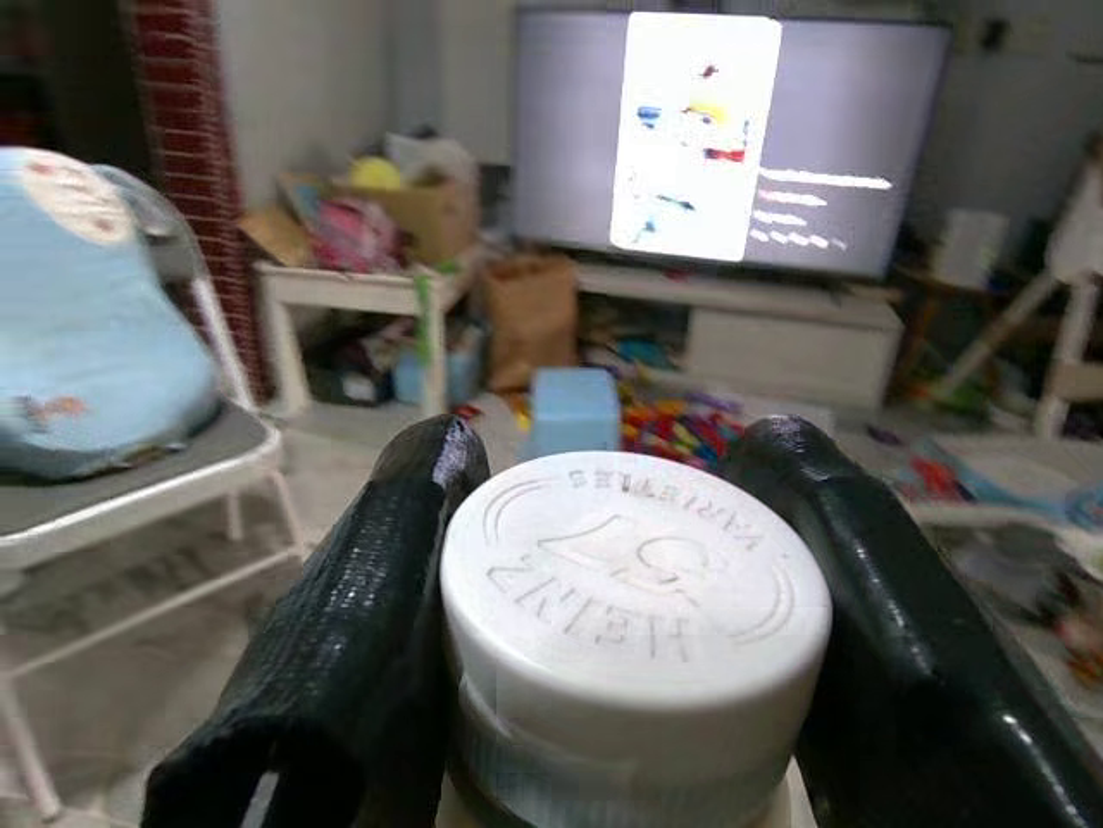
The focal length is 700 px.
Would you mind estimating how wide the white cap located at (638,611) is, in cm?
Approximately 3.4 cm

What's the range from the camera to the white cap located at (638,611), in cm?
Approximately 6.1 cm

